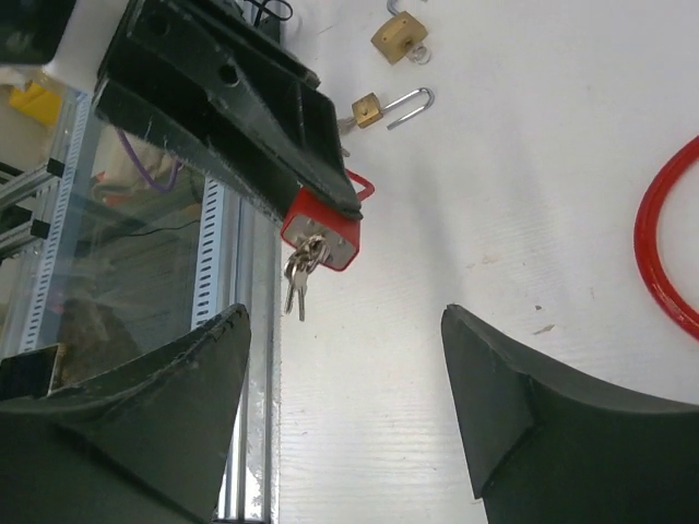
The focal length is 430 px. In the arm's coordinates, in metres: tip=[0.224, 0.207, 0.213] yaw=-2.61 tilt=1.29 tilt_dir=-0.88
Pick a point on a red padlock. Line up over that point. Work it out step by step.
Red padlock: at (309, 217)
Spot straight below the gripper: (480, 373)
Gap right in the image: about -0.020 m
Gap up in the image: about 0.044 m
Image right, in the arm's axes = (cos(yaw), sin(yaw)) = (cos(-2.61), sin(-2.61)) = (-0.862, -0.507)
Image up, in the arm's axes = (-sin(yaw), cos(yaw)) = (0.507, -0.862)
Move = gap right * image right + gap up * image up = -0.020 * (-0.862, -0.507) + 0.044 * (0.507, -0.862) = (0.040, -0.028) m
Target = tip + move = (0.224, 0.207) + (0.040, -0.028) = (0.264, 0.179) m
Length of the move = sqrt(0.040^2 + (-0.028)^2) = 0.049 m
Lined up to begin with (within 0.02 m)? 0.049 >= 0.02, so no
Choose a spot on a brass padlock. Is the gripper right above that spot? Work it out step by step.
Brass padlock: at (401, 33)
Spot straight below the gripper: (480, 373)
Gap right in the image: about -0.039 m
Gap up in the image: about 0.342 m
Image right, in the arm's axes = (cos(yaw), sin(yaw)) = (cos(-2.61), sin(-2.61)) = (-0.862, -0.507)
Image up, in the arm's axes = (-sin(yaw), cos(yaw)) = (0.507, -0.862)
Move = gap right * image right + gap up * image up = -0.039 * (-0.862, -0.507) + 0.342 * (0.507, -0.862) = (0.207, -0.275) m
Target = tip + move = (0.224, 0.207) + (0.207, -0.275) = (0.431, -0.068) m
Length of the move = sqrt(0.207^2 + (-0.275)^2) = 0.344 m
Lined up (within 0.02 m)? 0.344 >= 0.02, so no
